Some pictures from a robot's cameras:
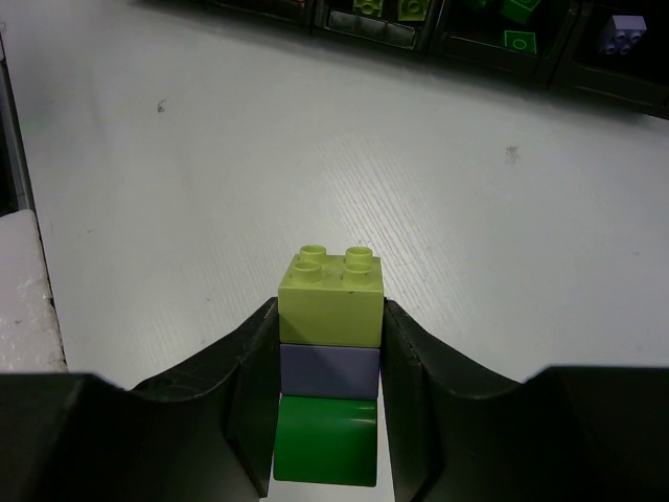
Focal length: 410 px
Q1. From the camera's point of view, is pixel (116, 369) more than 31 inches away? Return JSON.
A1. {"value": false}

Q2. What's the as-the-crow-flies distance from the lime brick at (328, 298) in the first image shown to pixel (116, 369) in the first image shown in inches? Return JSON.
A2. {"value_in": 10.9}

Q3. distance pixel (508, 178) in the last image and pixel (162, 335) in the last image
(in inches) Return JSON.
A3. {"value_in": 13.3}

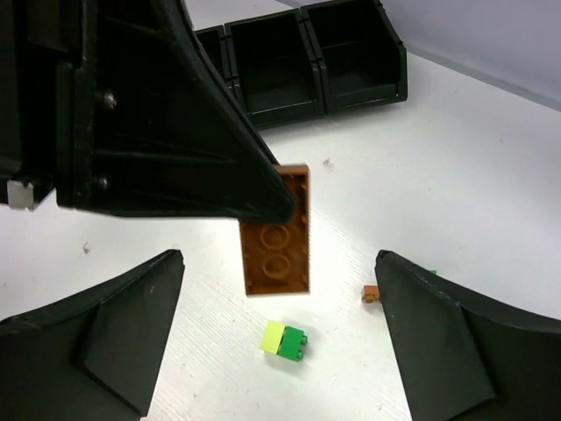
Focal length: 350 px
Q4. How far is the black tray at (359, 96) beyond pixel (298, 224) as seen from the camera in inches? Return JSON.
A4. {"value_in": 13.0}

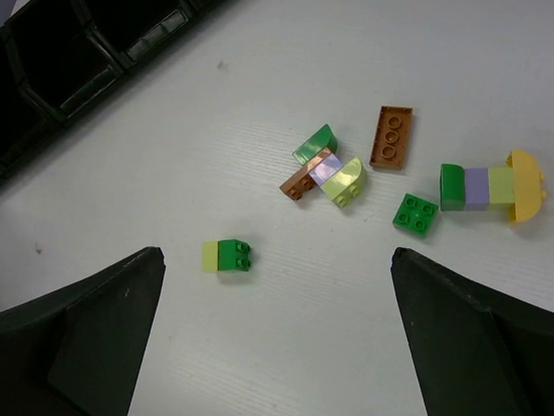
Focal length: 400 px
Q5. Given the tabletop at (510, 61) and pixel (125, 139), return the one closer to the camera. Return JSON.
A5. {"value": "tabletop at (510, 61)"}

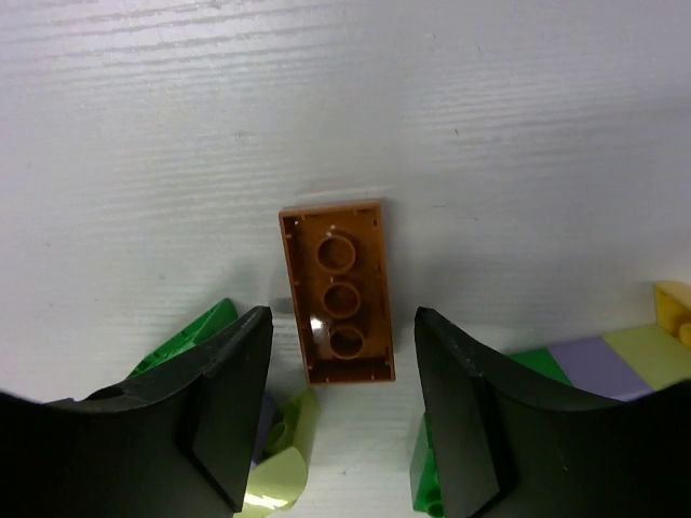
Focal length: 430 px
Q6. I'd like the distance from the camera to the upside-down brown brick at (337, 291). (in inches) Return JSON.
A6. {"value_in": 5.6}

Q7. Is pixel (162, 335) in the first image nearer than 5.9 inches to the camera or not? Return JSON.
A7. {"value": false}

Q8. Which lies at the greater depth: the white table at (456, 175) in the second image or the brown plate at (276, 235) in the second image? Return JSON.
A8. {"value": "white table"}

